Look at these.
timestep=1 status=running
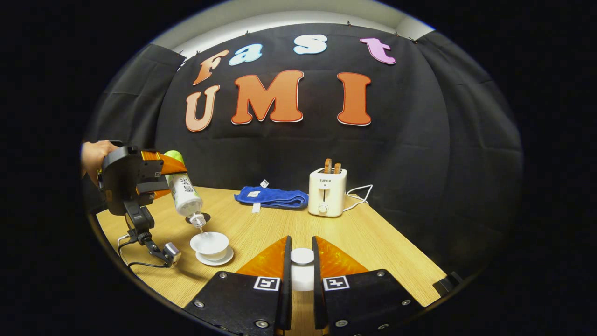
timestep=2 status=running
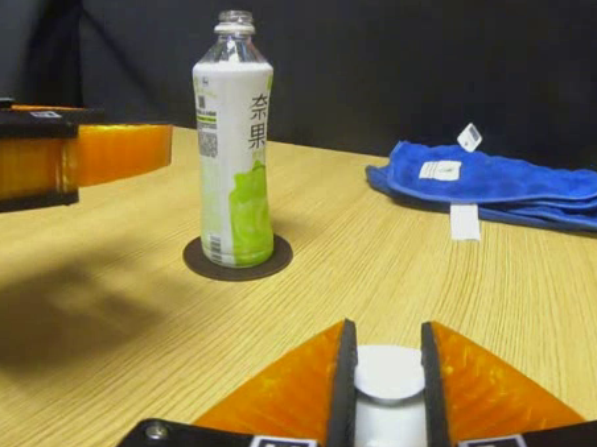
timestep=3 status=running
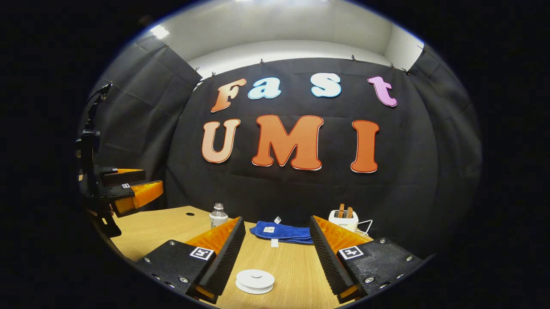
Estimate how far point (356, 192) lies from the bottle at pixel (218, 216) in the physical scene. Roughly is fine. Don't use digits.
Sixty-three centimetres.
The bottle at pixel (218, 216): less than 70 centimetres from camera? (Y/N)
Y.
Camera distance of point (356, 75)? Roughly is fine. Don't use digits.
Seventy centimetres.
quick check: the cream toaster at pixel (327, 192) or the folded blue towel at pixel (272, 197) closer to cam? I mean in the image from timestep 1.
The cream toaster.
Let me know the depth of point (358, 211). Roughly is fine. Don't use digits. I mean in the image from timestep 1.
Fifty-one centimetres.
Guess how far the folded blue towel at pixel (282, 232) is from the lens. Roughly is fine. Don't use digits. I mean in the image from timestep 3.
Fifty-nine centimetres.
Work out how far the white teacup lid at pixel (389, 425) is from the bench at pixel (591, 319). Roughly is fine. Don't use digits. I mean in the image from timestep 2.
Twenty-three centimetres.
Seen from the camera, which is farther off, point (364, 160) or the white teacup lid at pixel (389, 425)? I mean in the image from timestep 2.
Point (364, 160).
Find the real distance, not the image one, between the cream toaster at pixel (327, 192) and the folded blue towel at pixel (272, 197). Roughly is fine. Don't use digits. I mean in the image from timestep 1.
Twenty-six centimetres.
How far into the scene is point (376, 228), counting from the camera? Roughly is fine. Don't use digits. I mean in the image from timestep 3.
Fifty-one centimetres.
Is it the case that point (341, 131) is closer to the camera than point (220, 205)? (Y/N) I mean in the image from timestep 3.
N.
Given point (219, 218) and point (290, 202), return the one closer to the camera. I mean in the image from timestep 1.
Point (219, 218).
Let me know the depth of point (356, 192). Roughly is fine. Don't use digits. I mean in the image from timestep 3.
Fifty-nine centimetres.
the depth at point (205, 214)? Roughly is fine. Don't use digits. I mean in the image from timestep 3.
Seventy-three centimetres.
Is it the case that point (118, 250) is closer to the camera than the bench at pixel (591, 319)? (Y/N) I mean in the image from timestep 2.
N.
